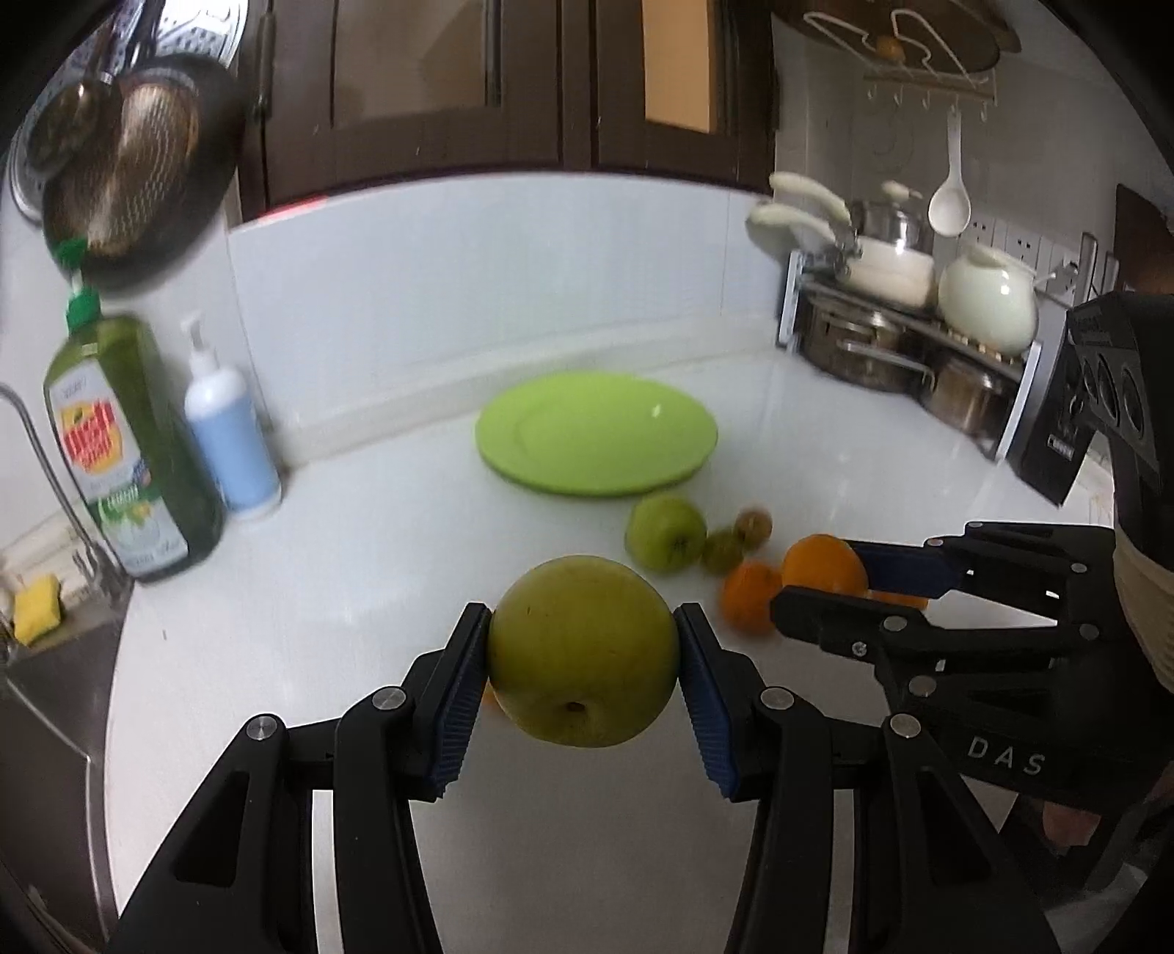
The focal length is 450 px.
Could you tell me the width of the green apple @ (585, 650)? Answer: About 46 millimetres, judging by the image.
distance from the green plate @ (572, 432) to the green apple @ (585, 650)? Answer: Just about 343 millimetres.
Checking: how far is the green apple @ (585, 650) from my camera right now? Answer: Roughly 93 millimetres from the viewpoint.
